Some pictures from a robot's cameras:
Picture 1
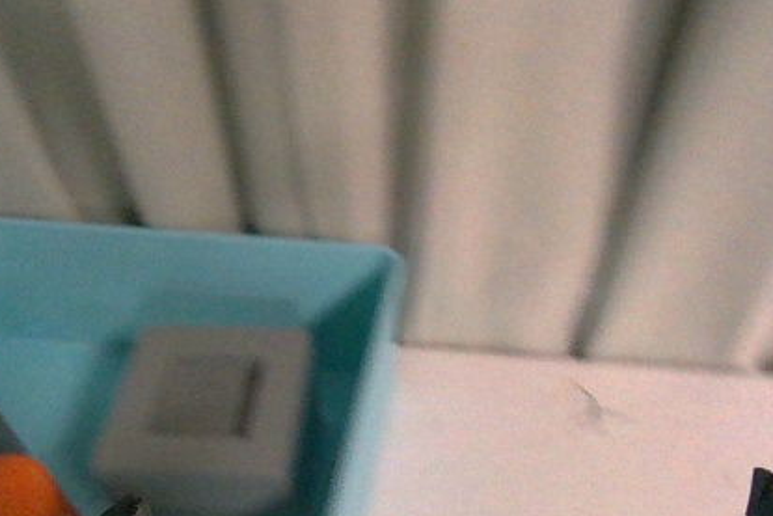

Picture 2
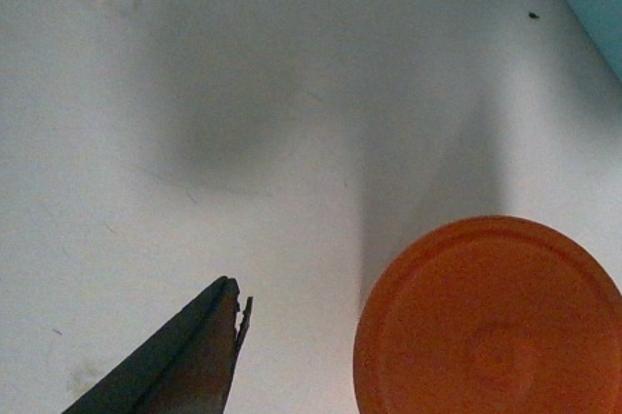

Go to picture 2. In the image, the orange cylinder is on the right.
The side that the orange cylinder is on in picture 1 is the left.
